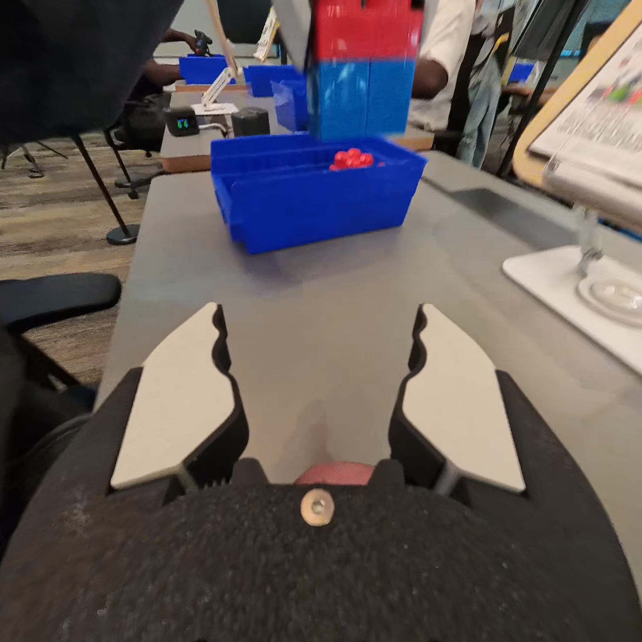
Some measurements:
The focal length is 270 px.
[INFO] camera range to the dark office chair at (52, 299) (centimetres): 34
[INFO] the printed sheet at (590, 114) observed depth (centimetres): 26
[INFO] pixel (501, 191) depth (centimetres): 58
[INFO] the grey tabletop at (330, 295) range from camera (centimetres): 34
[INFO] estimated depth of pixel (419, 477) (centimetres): 7
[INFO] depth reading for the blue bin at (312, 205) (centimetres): 37
